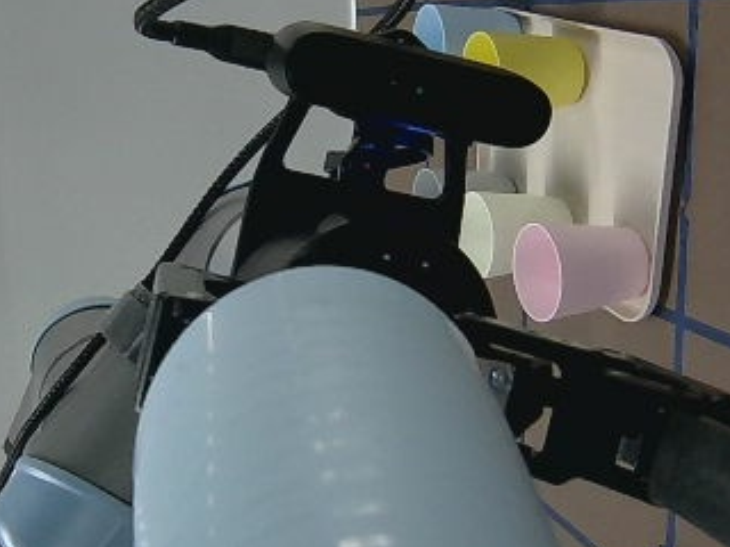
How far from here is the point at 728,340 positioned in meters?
0.76

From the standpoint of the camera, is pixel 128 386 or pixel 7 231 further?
pixel 7 231

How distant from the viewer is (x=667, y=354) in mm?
832

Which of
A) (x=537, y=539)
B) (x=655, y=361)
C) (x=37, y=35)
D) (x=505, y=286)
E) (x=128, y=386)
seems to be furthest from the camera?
(x=37, y=35)

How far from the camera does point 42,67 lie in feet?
6.63

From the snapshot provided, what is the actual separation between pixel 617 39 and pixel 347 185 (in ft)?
1.88

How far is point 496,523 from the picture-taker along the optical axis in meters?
0.14

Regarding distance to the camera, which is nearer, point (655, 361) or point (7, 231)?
point (655, 361)

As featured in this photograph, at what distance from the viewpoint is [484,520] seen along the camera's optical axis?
140 millimetres

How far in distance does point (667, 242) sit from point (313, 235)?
55.2 centimetres

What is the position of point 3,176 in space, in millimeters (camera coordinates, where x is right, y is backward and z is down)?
(-713, -2044, -191)

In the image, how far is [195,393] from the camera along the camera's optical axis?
175mm

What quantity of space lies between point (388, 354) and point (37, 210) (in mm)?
2018

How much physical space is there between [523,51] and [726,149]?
0.21 meters

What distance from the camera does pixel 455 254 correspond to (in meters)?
0.33

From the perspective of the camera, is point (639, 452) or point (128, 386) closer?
point (639, 452)

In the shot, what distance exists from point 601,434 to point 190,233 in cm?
22.4

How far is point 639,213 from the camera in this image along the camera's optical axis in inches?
33.01

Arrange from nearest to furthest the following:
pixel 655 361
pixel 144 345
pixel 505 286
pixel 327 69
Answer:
pixel 144 345 < pixel 327 69 < pixel 655 361 < pixel 505 286

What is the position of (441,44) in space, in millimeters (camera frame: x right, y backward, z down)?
(69, -967, -208)

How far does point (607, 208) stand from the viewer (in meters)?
0.88

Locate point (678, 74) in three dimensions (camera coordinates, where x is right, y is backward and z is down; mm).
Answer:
(222, -771, -142)

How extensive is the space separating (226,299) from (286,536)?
0.07 metres
